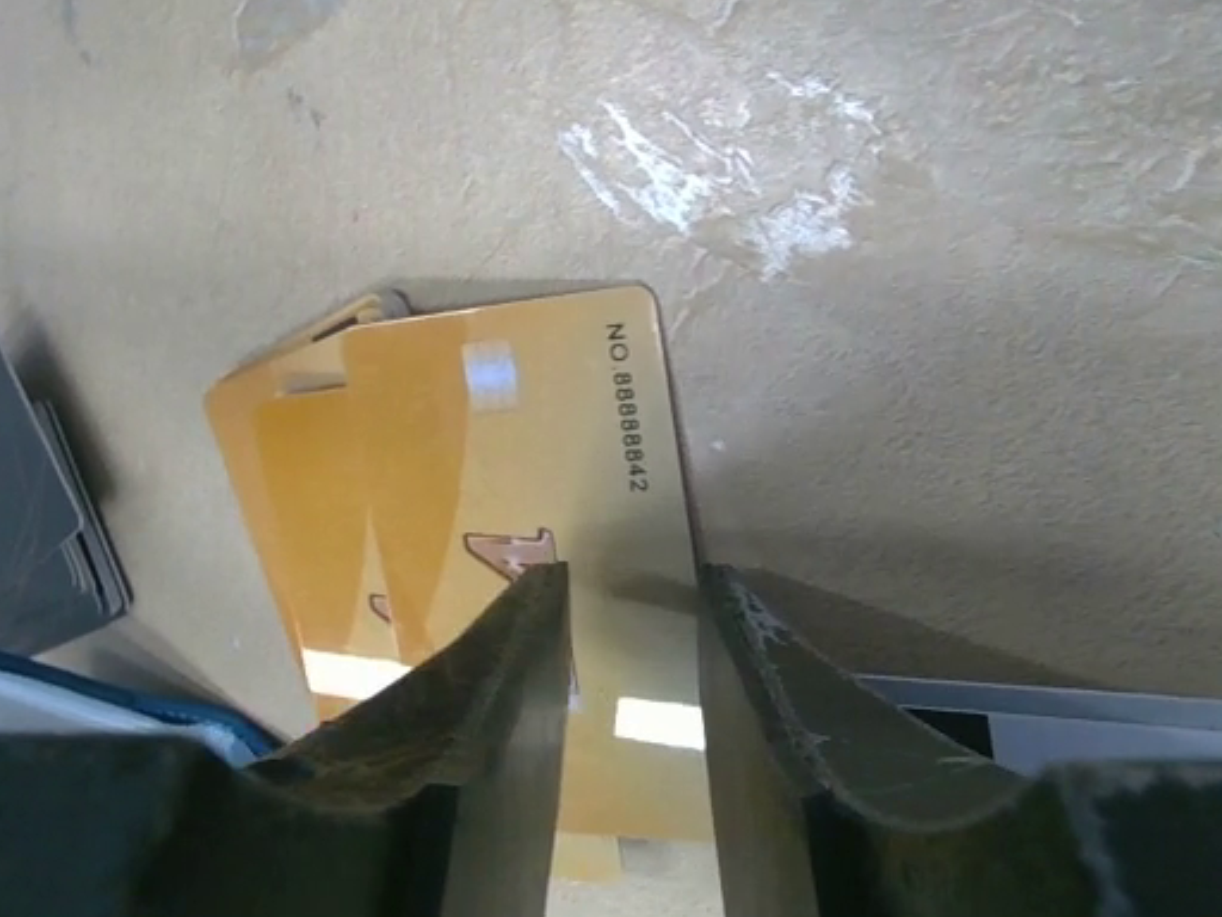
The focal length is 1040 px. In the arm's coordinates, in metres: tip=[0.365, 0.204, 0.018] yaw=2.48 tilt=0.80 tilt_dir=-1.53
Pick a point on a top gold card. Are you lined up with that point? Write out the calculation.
Top gold card: pixel (473, 447)
Spot straight below the gripper: (659, 579)
Error right in the image ≈ -0.032 m
Error up in the image ≈ 0.017 m
Image right, in the arm's axes = (cos(yaw), sin(yaw)) = (cos(2.48), sin(2.48)) = (-0.789, 0.614)
Image up, in the arm's axes = (-sin(yaw), cos(yaw)) = (-0.614, -0.789)
Move = error right · image right + error up · image up = -0.032 · (-0.789, 0.614) + 0.017 · (-0.614, -0.789) = (0.015, -0.033) m
Goal = tip + move = (0.365, 0.204) + (0.015, -0.033) = (0.380, 0.171) m
Distance to move = √(0.015² + (-0.033)²) = 0.036 m
Lined up (within 0.02 m)? 0.036 ≥ 0.02, so no
